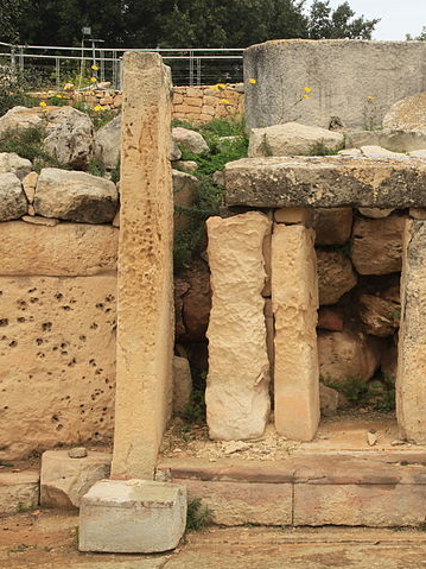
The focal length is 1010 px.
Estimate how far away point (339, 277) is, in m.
7.00
